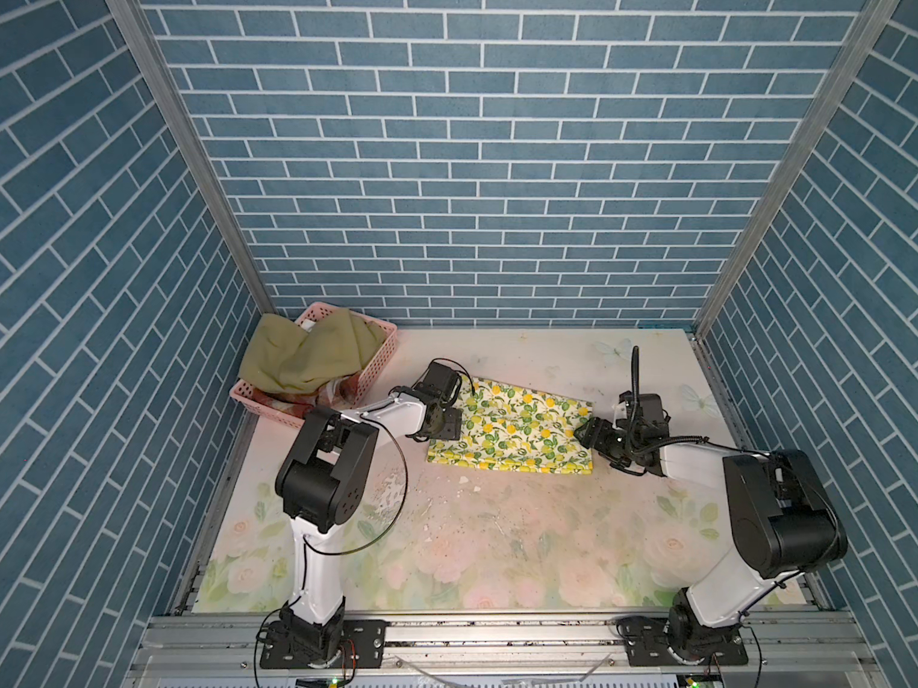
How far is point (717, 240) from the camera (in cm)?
106.9
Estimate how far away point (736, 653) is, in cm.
74.4
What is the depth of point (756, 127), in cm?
87.4
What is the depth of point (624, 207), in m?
0.999
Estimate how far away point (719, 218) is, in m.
1.029
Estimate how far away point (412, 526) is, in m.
0.886
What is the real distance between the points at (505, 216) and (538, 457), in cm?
55.0
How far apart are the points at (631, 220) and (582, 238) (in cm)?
11.5
